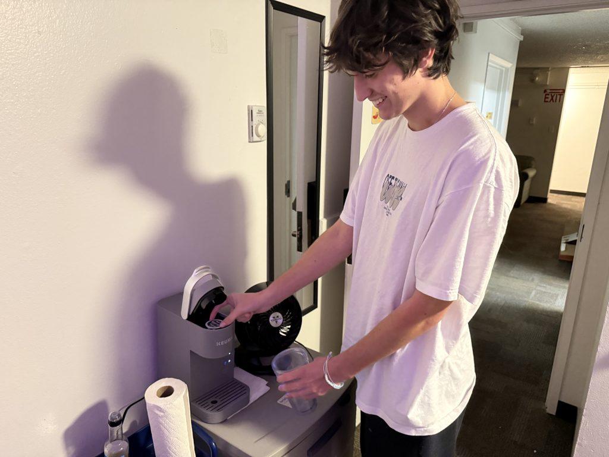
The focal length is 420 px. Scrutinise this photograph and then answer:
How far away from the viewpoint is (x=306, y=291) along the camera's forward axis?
1814mm

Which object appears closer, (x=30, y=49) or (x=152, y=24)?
(x=30, y=49)

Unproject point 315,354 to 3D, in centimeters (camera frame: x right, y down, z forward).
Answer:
(4, 41, 137)

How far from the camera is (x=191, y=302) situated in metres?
1.06

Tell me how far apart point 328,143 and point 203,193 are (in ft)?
2.26

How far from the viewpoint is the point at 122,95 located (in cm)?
100

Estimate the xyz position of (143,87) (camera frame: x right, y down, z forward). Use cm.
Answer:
(-39, -34, 104)

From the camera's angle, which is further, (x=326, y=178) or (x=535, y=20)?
(x=535, y=20)

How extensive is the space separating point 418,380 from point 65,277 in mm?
828

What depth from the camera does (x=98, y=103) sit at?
3.14 feet

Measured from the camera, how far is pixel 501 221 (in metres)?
0.80

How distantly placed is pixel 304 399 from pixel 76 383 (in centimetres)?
57

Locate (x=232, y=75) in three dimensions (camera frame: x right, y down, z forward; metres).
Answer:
(-0.21, -0.45, 1.24)

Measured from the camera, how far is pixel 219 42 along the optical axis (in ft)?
3.89

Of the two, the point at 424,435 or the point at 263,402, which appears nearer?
the point at 424,435

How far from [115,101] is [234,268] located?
2.12ft

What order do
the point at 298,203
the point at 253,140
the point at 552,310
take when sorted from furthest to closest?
the point at 552,310 > the point at 298,203 > the point at 253,140

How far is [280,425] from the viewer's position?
1080 millimetres

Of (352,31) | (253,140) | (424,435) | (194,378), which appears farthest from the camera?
(253,140)

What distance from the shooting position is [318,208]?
5.80ft

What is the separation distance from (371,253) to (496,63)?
3671 mm

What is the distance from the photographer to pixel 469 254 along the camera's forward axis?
83 centimetres

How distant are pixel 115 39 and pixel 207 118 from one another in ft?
1.01
